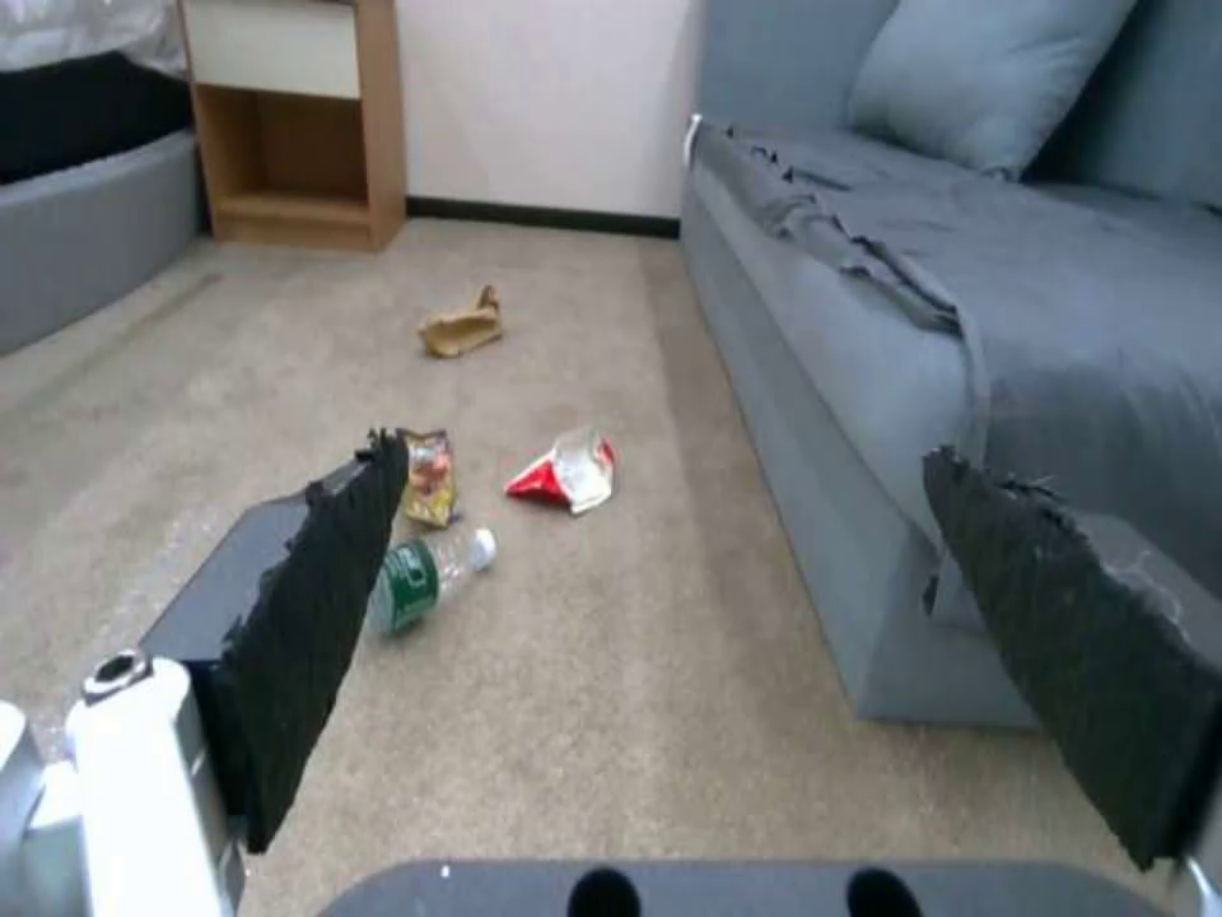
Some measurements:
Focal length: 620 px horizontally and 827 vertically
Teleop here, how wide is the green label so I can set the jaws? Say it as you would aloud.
five centimetres
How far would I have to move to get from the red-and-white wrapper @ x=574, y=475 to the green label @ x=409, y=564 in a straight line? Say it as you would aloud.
twenty-nine centimetres
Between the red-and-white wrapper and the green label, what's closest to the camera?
the green label
